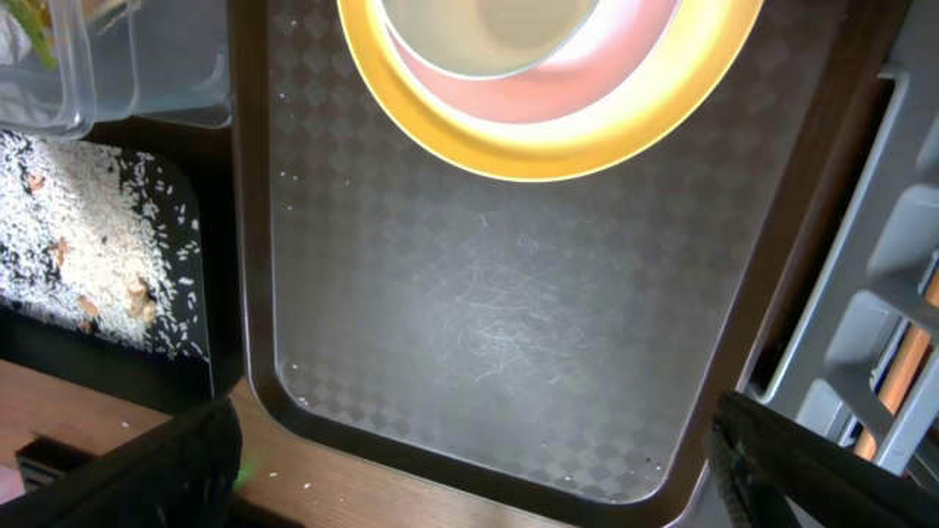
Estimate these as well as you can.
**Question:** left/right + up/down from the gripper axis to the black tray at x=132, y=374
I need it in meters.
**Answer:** Shift 0.255 meters left and 0.157 meters down.

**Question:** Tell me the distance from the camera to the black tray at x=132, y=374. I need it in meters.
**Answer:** It's roughly 0.360 meters from the lens.

